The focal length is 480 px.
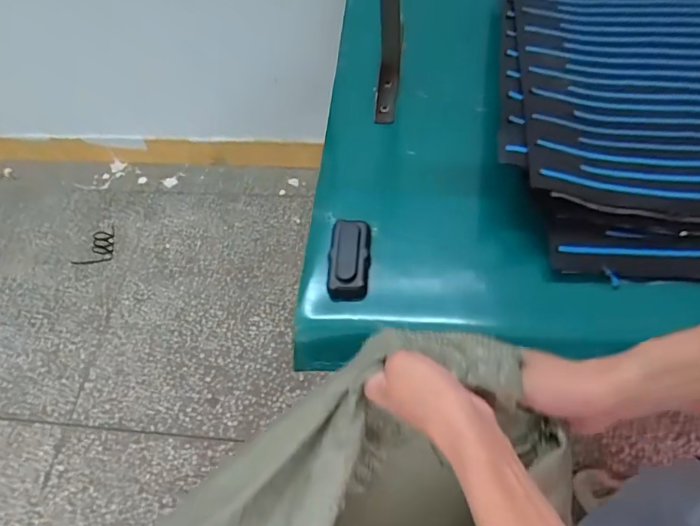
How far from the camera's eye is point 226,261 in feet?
4.896

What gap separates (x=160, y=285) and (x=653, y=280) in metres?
1.307

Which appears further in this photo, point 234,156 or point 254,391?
point 234,156

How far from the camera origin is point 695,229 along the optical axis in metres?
0.557

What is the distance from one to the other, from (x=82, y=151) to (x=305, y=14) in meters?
1.203

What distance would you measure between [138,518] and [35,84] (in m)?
1.340

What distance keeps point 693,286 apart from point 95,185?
5.613 ft

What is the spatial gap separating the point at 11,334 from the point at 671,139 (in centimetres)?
167.3

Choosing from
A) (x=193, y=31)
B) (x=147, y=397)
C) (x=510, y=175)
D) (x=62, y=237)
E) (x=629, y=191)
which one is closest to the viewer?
(x=629, y=191)

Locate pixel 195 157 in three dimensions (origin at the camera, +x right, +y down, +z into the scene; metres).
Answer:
(-0.534, -0.362, 1.669)

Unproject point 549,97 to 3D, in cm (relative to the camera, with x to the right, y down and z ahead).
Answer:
(25.6, -21.3, 62.2)

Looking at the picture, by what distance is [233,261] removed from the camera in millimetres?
1490

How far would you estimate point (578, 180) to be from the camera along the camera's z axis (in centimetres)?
55.7

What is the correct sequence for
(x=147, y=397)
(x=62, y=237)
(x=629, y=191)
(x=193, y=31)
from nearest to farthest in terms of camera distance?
(x=629, y=191)
(x=193, y=31)
(x=147, y=397)
(x=62, y=237)

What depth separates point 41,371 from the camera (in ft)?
4.498

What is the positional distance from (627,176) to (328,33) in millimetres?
688

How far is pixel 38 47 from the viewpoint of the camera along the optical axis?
1419 mm

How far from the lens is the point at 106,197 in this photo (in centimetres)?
164.8

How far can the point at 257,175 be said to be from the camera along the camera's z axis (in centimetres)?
163.7

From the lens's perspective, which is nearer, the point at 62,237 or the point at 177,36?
the point at 177,36

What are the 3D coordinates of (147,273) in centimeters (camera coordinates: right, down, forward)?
(-63.1, 3.2, 150.4)

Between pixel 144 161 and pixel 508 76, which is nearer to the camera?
pixel 508 76

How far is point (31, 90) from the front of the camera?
1570 millimetres
